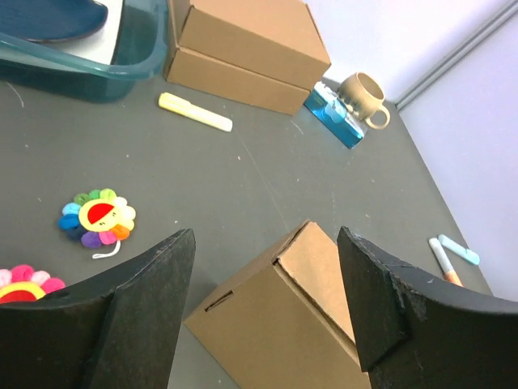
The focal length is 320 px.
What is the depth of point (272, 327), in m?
0.243
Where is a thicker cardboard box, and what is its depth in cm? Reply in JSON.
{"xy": [273, 324], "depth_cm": 23.9}
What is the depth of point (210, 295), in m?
0.354
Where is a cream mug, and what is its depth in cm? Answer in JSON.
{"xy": [362, 96], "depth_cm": 67.4}
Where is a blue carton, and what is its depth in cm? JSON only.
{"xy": [322, 101], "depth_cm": 66.8}
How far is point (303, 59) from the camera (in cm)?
53.5
